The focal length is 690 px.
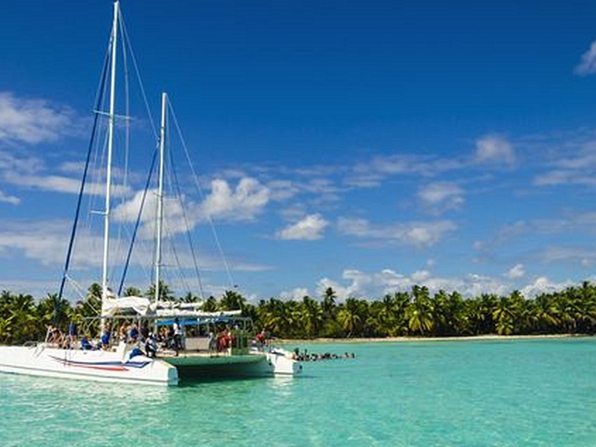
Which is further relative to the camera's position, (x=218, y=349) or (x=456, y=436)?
(x=218, y=349)

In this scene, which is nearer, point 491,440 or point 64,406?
point 491,440

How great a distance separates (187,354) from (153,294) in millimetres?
20783

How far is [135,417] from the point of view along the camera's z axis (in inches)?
863

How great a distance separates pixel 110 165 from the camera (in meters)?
34.2

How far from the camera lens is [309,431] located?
19495mm

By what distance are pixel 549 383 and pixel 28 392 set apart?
913 inches

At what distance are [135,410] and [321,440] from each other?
26.6 ft

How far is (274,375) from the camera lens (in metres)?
35.4

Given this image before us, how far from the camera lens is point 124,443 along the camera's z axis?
1776 centimetres

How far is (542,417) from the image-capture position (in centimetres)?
2176

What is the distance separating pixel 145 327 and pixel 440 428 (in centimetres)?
1745

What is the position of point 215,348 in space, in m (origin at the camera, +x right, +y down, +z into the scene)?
(-3.87, 5.88, 32.80)

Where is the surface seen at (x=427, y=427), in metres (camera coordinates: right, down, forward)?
(3.72, 5.86, 19.99)

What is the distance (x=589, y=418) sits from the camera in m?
21.5

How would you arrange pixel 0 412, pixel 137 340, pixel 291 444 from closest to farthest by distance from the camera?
pixel 291 444 < pixel 0 412 < pixel 137 340

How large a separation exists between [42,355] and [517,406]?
73.4ft

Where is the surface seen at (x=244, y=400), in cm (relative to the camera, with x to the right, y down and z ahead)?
(-202, 666, 2627)

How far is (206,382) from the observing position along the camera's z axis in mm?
33337

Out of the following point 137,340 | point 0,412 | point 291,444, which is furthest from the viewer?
point 137,340

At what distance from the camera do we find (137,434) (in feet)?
62.5

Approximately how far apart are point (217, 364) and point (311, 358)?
66.6ft

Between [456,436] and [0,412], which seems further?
[0,412]
